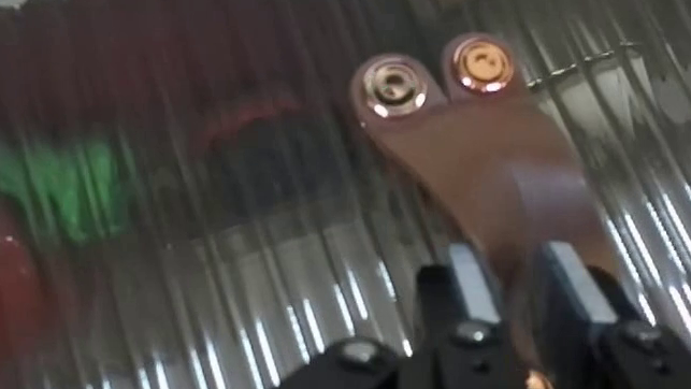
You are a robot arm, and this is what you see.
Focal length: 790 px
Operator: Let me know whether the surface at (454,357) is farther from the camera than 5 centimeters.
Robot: yes
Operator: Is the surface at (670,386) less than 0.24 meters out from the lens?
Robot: yes
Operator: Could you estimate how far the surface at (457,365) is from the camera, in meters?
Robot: 0.120
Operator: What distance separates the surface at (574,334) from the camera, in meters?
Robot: 0.136
